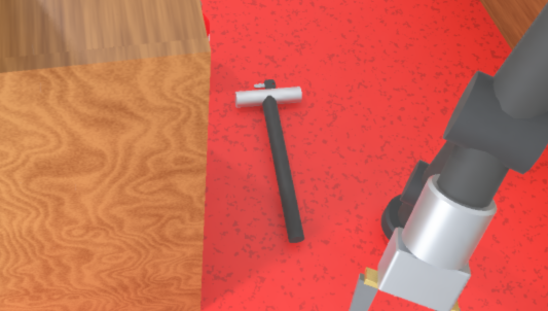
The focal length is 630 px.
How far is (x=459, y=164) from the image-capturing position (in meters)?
0.540

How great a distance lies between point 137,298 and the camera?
77.2 centimetres

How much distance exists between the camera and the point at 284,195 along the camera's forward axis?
962mm

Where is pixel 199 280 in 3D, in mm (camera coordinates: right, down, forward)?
(-91, 153, 761)

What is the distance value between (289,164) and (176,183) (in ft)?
1.566

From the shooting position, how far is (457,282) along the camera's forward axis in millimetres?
581

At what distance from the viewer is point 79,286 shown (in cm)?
69.7

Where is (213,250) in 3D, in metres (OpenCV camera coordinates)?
(-0.090, 0.142, 0.928)

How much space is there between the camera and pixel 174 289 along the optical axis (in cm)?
77.3

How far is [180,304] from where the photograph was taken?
829 millimetres

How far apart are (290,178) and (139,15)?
1.981 ft

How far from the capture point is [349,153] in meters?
1.040

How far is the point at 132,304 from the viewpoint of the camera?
789 mm

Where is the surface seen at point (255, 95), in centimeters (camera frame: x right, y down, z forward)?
(-3.1, -10.0, 104.5)
